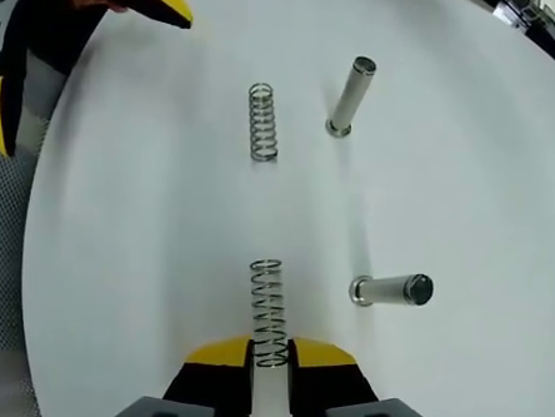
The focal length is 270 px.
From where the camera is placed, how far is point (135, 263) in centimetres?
12.9

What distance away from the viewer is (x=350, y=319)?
0.416 ft

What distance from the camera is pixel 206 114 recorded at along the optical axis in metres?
0.16

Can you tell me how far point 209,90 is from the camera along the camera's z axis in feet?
0.55

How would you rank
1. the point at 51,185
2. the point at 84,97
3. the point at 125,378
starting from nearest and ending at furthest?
the point at 125,378 → the point at 51,185 → the point at 84,97

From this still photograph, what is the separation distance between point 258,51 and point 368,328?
8.13 inches

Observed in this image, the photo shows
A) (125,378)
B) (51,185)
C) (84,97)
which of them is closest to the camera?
(125,378)

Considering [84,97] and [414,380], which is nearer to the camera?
[414,380]

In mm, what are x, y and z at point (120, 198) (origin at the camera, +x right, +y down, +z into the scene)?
(-94, -7, 140)

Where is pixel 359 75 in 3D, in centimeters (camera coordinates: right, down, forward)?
(4.1, -6.5, 11.4)

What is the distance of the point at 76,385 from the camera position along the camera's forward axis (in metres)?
0.10

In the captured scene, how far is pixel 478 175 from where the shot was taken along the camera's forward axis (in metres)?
0.16

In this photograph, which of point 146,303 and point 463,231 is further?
point 463,231

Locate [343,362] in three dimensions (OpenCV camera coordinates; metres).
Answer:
(0.024, 0.054, 0.081)

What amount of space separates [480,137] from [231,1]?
273mm

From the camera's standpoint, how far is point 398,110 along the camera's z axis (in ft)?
0.57

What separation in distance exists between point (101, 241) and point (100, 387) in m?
0.09

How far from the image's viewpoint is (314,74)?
17.9 centimetres

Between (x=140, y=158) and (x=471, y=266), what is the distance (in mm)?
228

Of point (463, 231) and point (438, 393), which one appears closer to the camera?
point (438, 393)

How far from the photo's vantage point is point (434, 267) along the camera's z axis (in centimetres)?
13.9

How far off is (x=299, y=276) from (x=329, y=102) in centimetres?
11.7

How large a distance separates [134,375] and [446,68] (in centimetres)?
36.1
